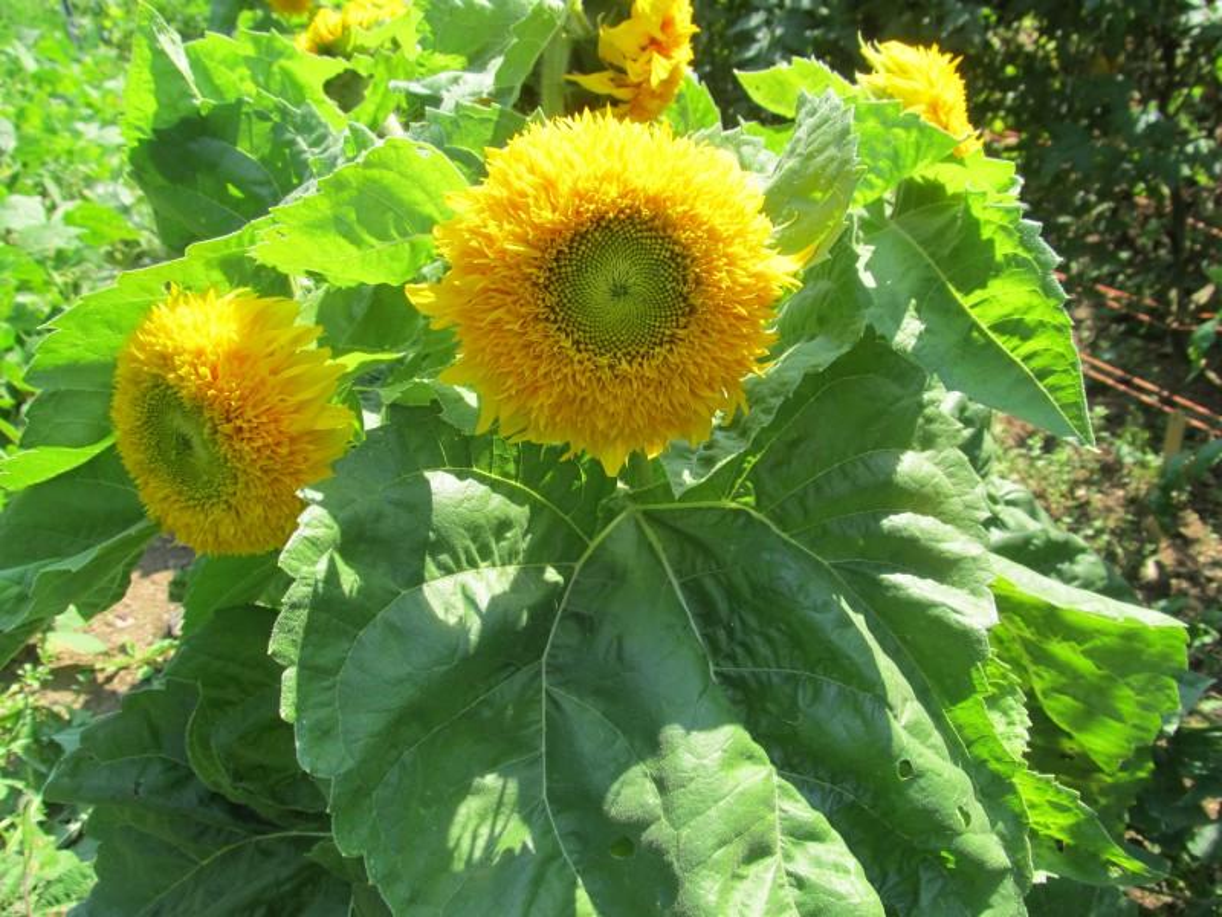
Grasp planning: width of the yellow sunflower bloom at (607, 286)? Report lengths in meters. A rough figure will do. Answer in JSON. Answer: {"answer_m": 0.12}
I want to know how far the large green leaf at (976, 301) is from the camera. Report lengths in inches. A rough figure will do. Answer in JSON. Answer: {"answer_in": 28}
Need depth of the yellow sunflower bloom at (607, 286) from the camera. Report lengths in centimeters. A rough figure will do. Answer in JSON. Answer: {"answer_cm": 61}
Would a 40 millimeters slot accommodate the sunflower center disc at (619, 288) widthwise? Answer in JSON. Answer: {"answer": false}
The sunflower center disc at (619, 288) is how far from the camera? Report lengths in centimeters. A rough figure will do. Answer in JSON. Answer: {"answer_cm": 60}
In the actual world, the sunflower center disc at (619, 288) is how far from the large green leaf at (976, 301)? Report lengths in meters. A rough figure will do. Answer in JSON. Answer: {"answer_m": 0.18}
